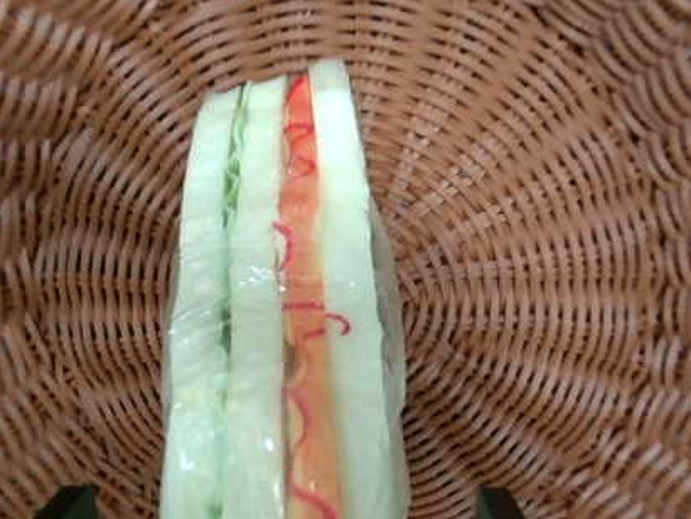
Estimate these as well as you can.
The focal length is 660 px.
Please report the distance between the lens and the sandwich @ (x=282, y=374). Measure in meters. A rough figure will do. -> 0.14
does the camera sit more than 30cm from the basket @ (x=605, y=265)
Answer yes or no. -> no
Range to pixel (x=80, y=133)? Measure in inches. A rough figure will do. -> 9
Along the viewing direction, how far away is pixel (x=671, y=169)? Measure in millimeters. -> 209
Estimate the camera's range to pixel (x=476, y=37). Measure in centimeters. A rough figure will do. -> 21
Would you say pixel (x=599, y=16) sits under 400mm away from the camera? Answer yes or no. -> yes
